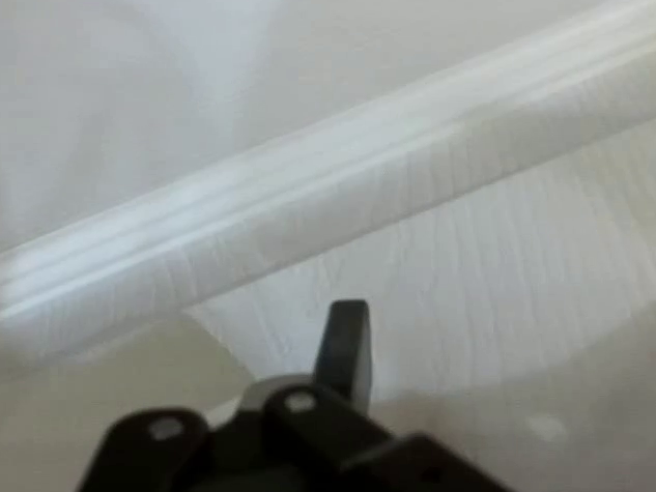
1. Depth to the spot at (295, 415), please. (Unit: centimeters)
11.3
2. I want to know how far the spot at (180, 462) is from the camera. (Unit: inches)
4.1
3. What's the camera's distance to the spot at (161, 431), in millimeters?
109
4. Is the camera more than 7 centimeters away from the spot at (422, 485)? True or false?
True
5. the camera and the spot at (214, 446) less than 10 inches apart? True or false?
True
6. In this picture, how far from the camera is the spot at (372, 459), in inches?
3.7
